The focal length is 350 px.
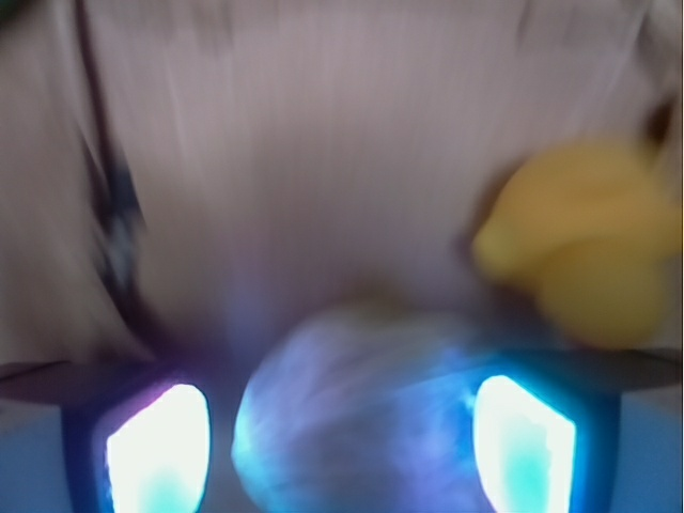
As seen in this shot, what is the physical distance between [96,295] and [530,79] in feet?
0.318

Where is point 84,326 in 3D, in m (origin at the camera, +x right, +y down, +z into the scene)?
(-0.054, 0.015, 0.076)

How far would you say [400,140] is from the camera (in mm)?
65

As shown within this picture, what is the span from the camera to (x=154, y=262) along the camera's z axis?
72 mm

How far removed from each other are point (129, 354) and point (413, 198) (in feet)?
0.231

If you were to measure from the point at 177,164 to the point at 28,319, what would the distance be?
0.052 meters

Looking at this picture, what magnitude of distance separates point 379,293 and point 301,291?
0.054 feet

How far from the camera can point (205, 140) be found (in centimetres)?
6.4

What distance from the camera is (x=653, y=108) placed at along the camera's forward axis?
0.204 ft

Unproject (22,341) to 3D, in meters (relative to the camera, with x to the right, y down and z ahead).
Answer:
(-0.071, 0.019, 0.077)

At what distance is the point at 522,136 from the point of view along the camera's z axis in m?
0.065

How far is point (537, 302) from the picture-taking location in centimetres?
7.5

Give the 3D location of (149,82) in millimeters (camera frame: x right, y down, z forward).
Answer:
(-32, -32, 61)

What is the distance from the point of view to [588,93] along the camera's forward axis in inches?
2.44

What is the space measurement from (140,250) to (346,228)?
0.042 meters

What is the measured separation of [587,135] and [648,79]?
1.7 cm

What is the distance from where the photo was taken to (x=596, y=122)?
0.064m

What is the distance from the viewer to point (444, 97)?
2.46 inches
